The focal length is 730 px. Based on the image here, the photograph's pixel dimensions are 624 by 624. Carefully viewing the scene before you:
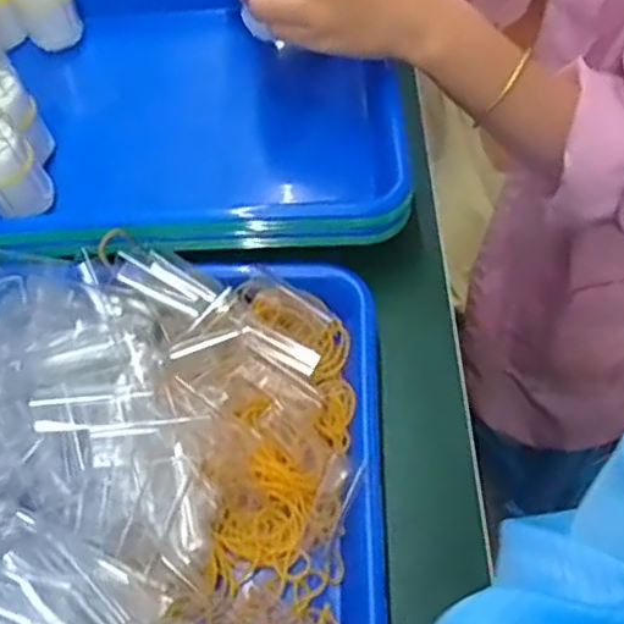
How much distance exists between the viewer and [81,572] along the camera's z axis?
1.012 ft

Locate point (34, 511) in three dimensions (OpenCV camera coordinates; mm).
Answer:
(-125, 90, 321)

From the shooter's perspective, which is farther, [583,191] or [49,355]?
[583,191]

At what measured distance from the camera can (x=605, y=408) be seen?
0.796 meters

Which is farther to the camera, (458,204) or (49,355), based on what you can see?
(458,204)

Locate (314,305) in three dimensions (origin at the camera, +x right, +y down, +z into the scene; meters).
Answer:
(0.001, -0.003, 0.431)

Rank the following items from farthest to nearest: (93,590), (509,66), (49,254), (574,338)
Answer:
(574,338) → (509,66) → (49,254) → (93,590)

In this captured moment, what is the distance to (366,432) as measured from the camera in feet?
1.251

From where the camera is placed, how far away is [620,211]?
510 mm

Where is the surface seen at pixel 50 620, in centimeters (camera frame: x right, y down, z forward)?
(-11.0, 13.0, 29.6)

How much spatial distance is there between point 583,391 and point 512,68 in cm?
42.4

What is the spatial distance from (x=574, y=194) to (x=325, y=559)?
29.0 centimetres

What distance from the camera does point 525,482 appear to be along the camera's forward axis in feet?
3.412

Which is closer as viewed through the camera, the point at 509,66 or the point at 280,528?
the point at 280,528

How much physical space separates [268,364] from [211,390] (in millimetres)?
36

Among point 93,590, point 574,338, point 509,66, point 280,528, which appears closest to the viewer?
point 93,590

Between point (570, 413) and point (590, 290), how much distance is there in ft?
0.660

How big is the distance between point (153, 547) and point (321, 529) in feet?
0.286

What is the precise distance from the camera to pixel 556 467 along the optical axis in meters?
1.013

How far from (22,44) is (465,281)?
0.446m

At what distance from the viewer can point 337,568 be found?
0.357 m

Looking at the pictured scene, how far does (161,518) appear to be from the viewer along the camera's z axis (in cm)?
33.0

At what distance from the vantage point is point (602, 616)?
0.226 meters
